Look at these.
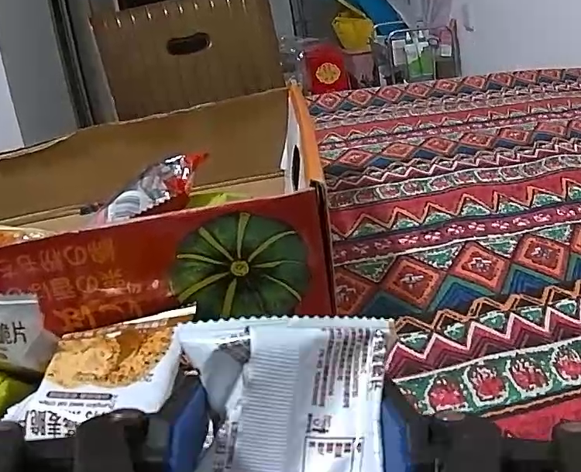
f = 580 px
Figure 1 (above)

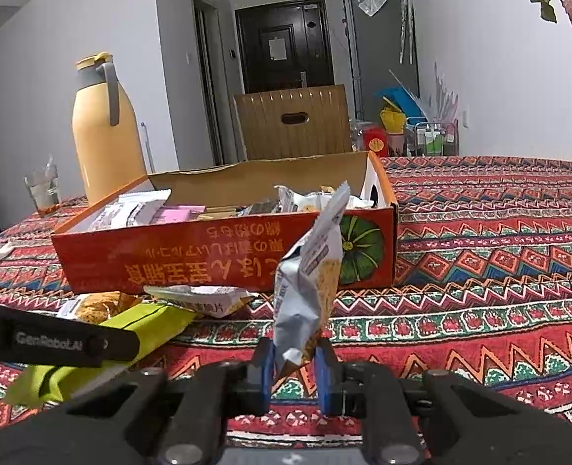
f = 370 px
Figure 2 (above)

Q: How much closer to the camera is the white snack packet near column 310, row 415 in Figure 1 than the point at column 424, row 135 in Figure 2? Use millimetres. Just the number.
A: 1763
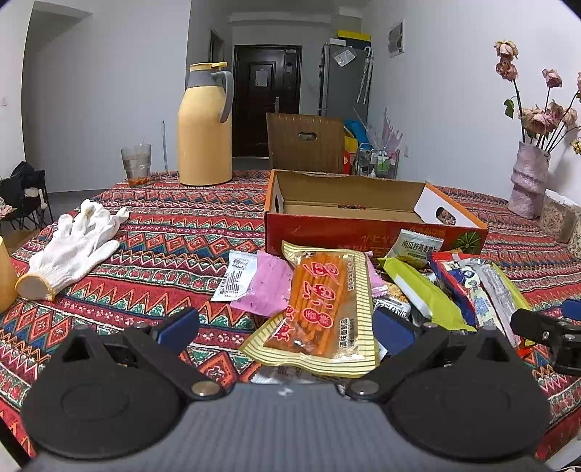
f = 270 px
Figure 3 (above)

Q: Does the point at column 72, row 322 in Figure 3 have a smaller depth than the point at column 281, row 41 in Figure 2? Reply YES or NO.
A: YES
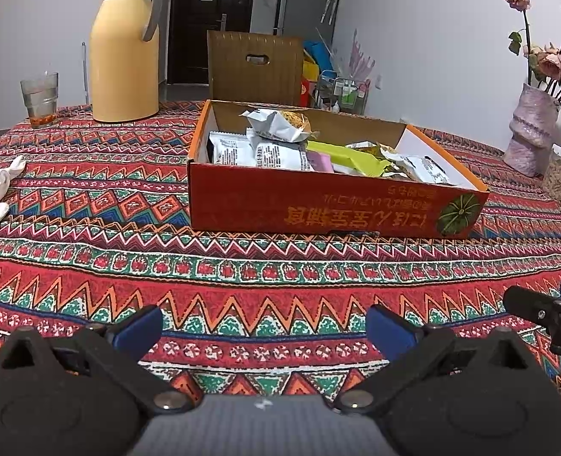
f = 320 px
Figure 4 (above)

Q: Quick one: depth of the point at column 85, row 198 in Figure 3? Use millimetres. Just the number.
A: 2682
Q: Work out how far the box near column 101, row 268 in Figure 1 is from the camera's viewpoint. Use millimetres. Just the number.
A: 232
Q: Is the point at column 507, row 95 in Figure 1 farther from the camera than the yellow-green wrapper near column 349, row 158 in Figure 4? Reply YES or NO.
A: YES
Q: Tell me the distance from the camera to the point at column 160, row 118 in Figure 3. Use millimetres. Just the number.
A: 2404
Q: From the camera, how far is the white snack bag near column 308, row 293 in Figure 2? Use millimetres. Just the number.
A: 122
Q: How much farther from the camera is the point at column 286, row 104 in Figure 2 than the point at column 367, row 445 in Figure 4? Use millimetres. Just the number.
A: 1188
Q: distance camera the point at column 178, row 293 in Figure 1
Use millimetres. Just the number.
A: 239
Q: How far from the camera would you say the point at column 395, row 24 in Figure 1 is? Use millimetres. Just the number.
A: 2483
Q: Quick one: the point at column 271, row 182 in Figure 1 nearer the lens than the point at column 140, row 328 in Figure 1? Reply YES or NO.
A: NO
